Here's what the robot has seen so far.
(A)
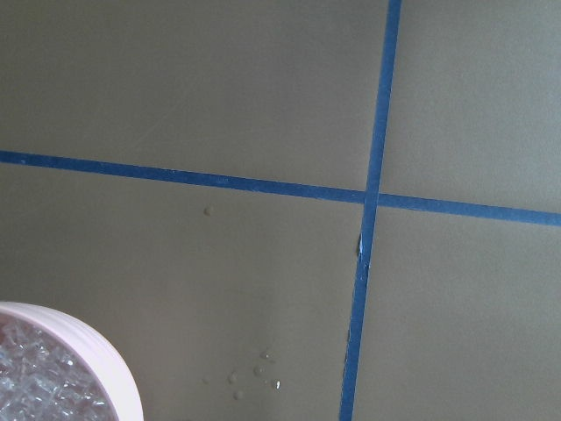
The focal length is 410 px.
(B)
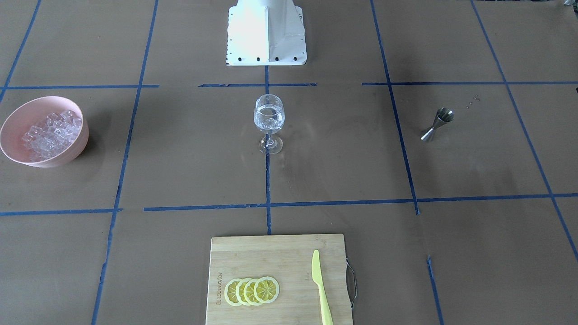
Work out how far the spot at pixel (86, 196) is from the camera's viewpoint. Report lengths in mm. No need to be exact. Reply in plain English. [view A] Roughly 335 mm from the viewpoint.
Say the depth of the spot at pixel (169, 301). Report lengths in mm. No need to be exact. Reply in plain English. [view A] The depth is 331 mm.
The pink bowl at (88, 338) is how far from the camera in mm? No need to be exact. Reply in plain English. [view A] Somewhere near 263 mm.
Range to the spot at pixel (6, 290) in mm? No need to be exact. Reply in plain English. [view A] Approximately 336 mm.
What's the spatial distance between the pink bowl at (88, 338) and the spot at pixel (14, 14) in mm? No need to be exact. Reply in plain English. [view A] Around 279 mm, point to point.
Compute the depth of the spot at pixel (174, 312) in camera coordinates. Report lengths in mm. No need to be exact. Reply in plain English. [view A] Looks like 330 mm.
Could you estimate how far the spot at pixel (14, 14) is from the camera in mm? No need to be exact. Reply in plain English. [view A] It's roughly 340 mm from the lens.
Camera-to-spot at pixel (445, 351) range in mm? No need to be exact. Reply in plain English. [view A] Roughly 321 mm.
